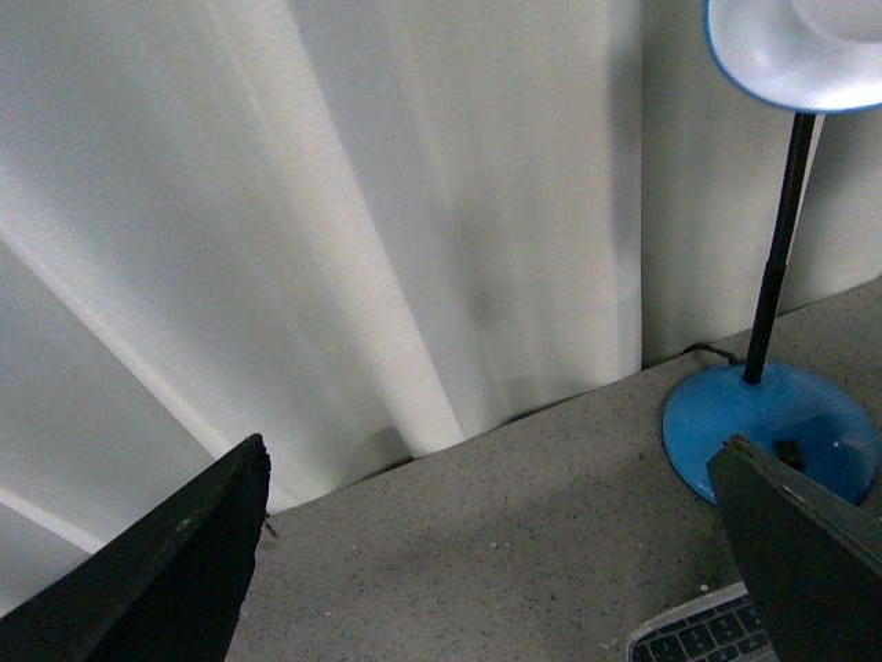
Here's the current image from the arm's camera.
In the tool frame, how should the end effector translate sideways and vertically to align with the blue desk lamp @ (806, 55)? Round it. Right: 13 centimetres, up: 6 centimetres
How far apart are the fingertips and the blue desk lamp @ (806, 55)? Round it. Around 22 centimetres
